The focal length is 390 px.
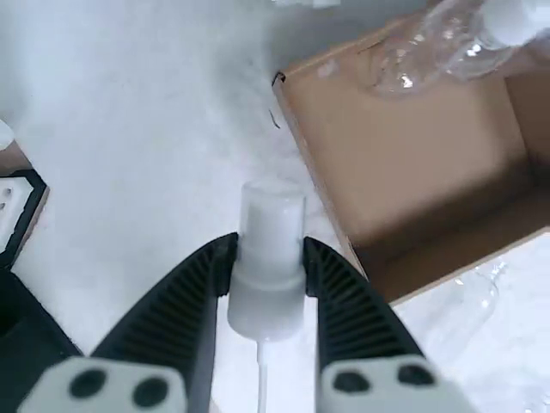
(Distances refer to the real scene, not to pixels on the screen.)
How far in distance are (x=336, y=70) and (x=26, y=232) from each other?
0.760 feet

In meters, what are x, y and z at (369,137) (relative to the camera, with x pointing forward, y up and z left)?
(0.275, 0.049, -0.061)

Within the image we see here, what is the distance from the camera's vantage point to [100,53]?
24.8cm

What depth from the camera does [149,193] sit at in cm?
26.5

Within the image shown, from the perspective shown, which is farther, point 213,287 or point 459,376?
point 459,376

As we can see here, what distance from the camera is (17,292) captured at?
25.1 cm

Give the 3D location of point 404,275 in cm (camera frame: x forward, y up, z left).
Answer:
(26.2, -4.6, -8.2)

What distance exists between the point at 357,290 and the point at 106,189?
0.210 metres

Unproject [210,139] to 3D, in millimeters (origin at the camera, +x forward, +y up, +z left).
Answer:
(263, 45, 49)

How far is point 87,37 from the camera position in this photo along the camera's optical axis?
246 millimetres

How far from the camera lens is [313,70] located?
0.862 ft

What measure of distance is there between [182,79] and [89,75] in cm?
5.8

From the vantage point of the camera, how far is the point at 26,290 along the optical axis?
25.7 centimetres

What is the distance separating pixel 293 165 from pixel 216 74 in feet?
0.260

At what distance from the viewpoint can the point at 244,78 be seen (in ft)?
0.850

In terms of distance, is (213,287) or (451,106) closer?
(213,287)

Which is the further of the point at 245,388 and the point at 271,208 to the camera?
the point at 245,388

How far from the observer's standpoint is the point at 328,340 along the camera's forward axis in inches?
3.64

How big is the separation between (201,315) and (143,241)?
0.615ft

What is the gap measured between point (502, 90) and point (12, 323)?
36.9cm

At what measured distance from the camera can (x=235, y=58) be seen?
0.842ft
